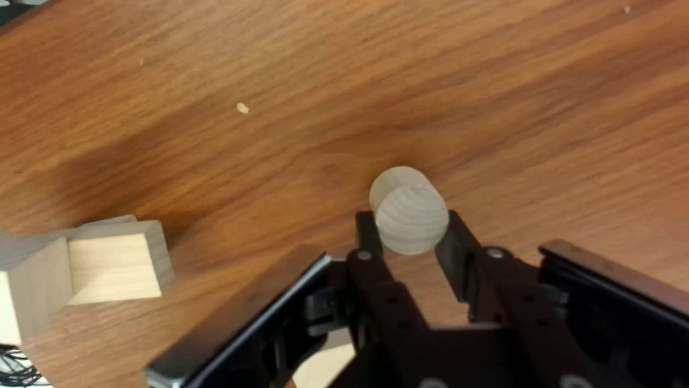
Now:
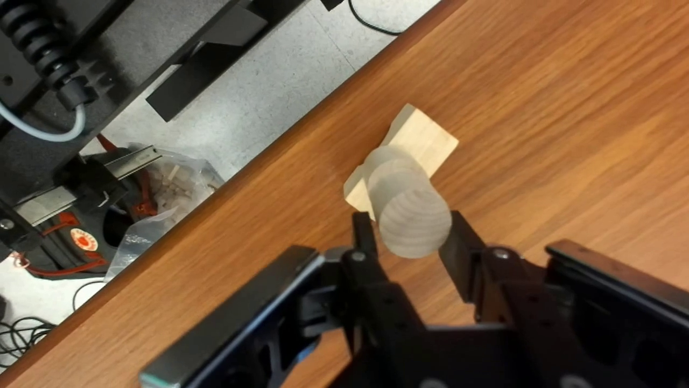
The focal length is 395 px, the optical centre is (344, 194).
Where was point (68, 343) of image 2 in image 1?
[57, 18]
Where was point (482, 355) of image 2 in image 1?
on the gripper
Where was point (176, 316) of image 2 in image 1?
[241, 16]
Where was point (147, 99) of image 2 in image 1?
out of view
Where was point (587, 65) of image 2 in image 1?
out of view
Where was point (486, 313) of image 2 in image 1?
on the gripper
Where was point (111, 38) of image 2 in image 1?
out of view
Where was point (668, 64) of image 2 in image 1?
out of view
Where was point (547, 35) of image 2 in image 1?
out of view
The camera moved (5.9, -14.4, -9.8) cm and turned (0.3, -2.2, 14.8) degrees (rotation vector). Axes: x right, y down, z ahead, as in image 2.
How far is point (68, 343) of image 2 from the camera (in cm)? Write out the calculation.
Same point in image 1: (57, 18)
Lens distortion: small
Without the rotation = (57, 18) rotated by (-0.3, 2.2, -14.8) degrees = (46, 100)
Parallax in y = 100 - 343 = -243 px
Pixels from centre = 100 - 194 = -94 px
Depth = (focal length * move down - pixels from centre * move ahead) / parallax = (395 * (-14.4) - (-94) * (-9.8)) / (-243) = (-5688 - 921.2) / (-243) = -6609.2 / (-243) = 27.2 cm
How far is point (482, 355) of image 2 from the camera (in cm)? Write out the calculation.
Same point in image 1: it moves with the camera, so can't triangulate
Estimated depth: about 8.5 cm
